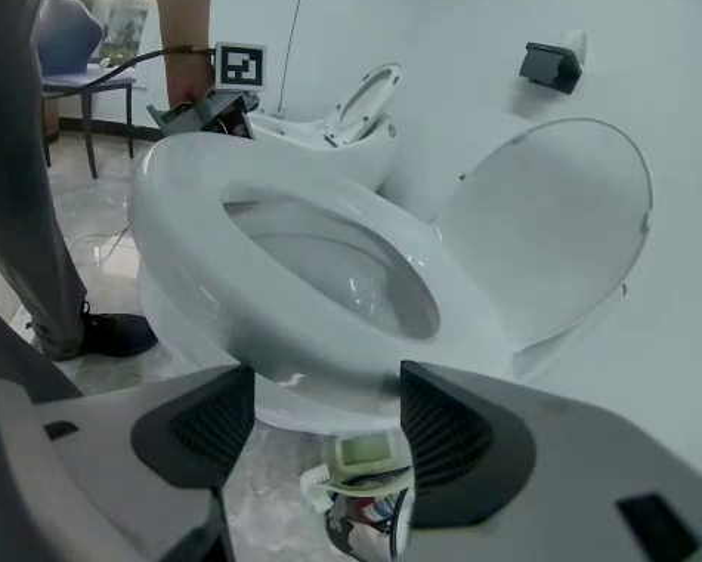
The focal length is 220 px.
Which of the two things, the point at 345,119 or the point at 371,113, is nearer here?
the point at 371,113

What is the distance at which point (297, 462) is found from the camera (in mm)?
391

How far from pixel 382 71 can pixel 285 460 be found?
4.337ft

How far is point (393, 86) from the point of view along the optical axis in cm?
62.7

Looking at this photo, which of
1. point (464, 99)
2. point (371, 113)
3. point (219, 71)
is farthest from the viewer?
point (464, 99)

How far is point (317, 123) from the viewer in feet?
3.05

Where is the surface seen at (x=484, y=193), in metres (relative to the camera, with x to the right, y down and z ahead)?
(0.281, -0.177, 0.411)

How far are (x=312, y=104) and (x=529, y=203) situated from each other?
149.4 centimetres

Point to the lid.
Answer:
[559, 219]

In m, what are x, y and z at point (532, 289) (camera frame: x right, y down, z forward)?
(0.300, 0.019, 0.318)

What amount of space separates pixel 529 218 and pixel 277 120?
104.1 centimetres

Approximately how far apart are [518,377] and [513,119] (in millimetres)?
829

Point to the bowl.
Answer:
[348,263]

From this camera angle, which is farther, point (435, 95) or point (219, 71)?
point (435, 95)

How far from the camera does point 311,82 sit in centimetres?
111.0

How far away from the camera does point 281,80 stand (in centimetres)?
105.4

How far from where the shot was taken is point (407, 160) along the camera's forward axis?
1.04 meters

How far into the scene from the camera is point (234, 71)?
17.1 cm

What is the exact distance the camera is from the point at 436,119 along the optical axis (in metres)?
0.87
